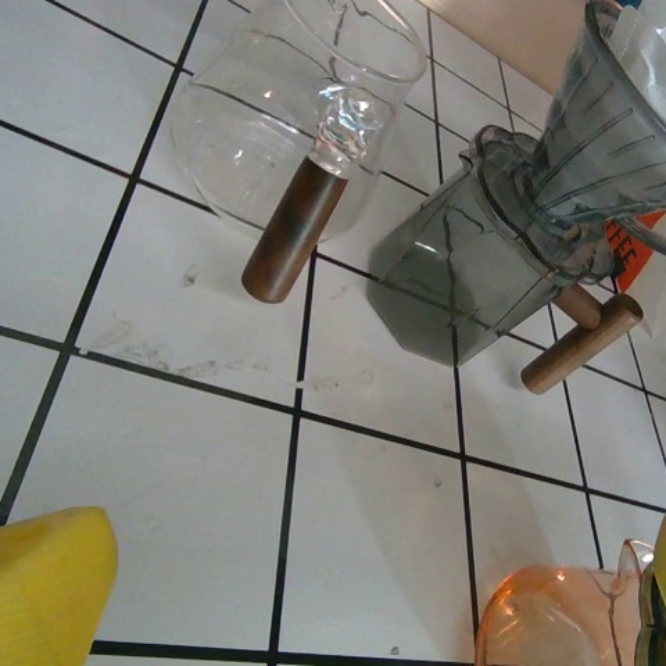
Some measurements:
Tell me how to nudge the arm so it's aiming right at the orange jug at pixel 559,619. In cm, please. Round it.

right by 9, down by 18

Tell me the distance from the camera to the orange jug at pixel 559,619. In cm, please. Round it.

28

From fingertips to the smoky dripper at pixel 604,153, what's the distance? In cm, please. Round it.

18

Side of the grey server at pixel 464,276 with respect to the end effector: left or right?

right

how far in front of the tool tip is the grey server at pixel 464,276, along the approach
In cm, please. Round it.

19

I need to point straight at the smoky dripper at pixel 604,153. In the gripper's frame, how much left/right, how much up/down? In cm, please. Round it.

right by 9, up by 4

